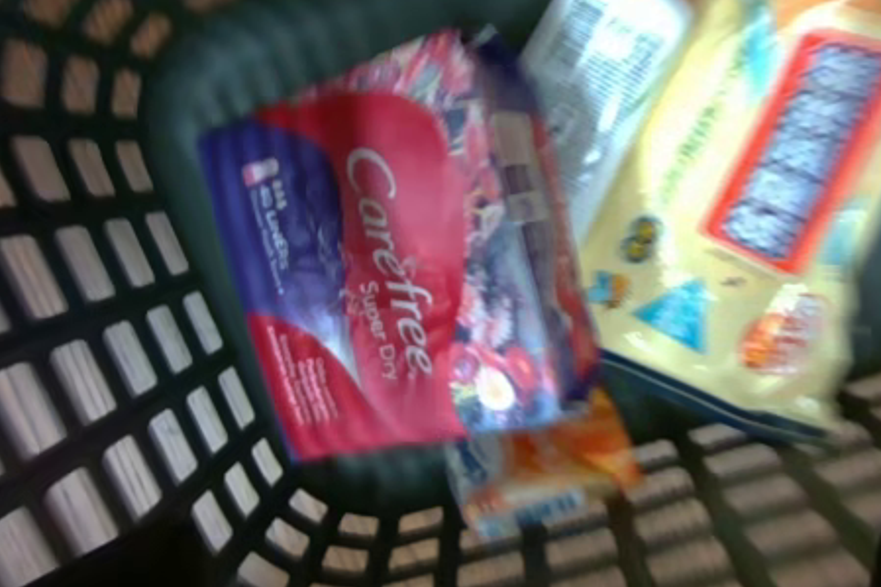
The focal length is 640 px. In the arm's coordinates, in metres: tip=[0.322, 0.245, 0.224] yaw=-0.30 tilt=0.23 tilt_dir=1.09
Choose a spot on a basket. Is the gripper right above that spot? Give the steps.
Basket: pixel (87, 425)
Going straight down, the gripper lands at: (510, 351)
Offset right in the image ≈ -0.131 m
Offset up in the image ≈ -0.022 m
Image right, in the arm's axes = (cos(yaw), sin(yaw)) = (cos(-0.30), sin(-0.30)) = (0.955, -0.296)
Image up, in the arm's axes = (-sin(yaw), cos(yaw)) = (0.296, 0.955)
Move = offset right × image right + offset up × image up = -0.131 × (0.955, -0.296) + (-0.022) × (0.296, 0.955) = (-0.132, 0.018) m
Goal = tip + move = (0.322, 0.245) + (-0.132, 0.018) = (0.190, 0.263) m
Length of the move = √((-0.132)² + 0.018²) = 0.133 m
Lined up (within 0.02 m)? 0.133 ≥ 0.02, so no
